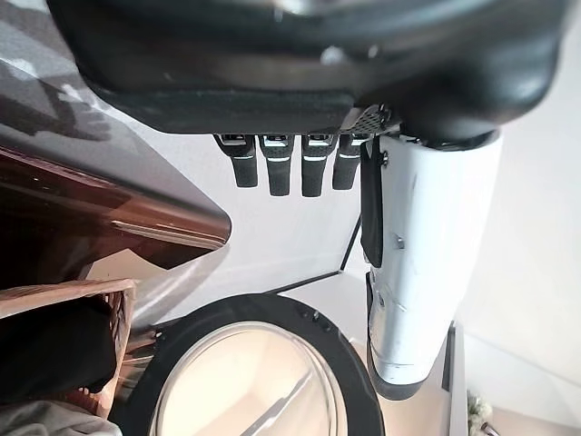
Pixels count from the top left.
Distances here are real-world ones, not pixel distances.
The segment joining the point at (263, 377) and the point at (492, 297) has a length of 1.234 m.
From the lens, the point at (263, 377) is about 0.529 m away.
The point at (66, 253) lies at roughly 0.283 m from the camera.
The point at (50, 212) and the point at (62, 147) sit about 0.059 m from each other.
